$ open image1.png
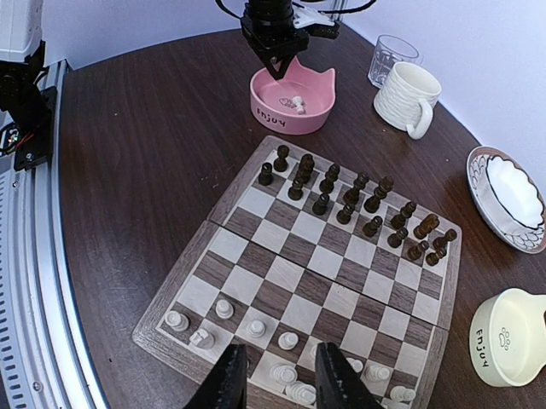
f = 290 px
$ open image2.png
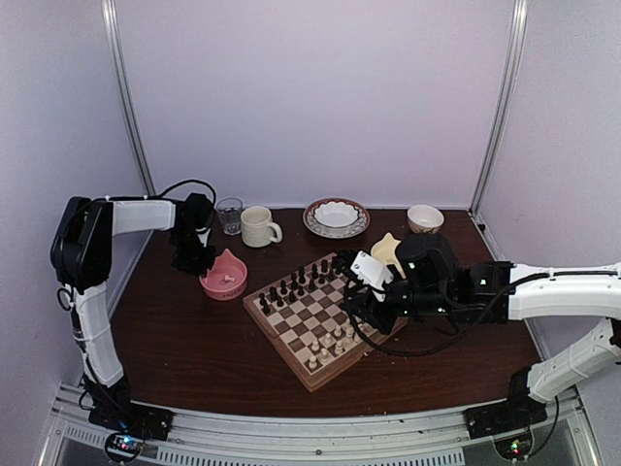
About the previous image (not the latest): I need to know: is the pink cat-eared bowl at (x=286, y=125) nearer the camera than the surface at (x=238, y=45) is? Yes
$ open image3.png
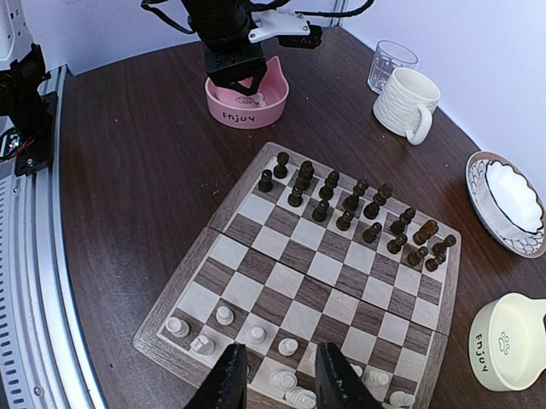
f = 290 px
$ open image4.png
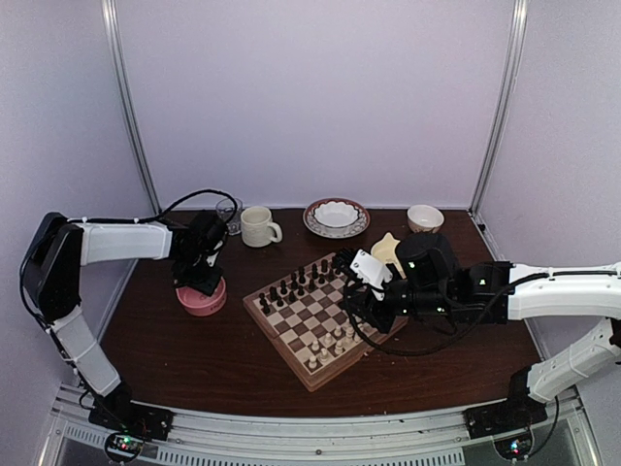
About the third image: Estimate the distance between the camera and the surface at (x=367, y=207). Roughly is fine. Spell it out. Thirty-two centimetres
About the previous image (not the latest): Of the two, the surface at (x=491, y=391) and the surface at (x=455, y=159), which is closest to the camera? The surface at (x=491, y=391)
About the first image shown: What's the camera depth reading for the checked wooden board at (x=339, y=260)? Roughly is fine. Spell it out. Twenty-nine centimetres
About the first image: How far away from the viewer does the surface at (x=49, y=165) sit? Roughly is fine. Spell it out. Thirty-three centimetres
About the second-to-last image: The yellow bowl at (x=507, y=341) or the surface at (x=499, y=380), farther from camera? The yellow bowl at (x=507, y=341)
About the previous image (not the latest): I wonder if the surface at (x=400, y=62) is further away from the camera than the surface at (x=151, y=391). Yes
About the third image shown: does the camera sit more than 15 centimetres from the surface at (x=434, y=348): Yes
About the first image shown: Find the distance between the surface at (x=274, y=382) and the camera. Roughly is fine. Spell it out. Twenty-two centimetres
